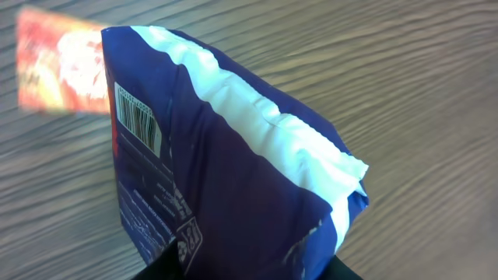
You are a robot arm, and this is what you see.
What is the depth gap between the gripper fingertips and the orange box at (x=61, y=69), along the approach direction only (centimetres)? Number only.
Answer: 9.2
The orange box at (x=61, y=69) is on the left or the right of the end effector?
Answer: left
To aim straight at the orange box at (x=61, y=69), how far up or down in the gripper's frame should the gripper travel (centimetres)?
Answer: up 4.5
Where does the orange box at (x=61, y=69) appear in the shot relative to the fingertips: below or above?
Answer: above
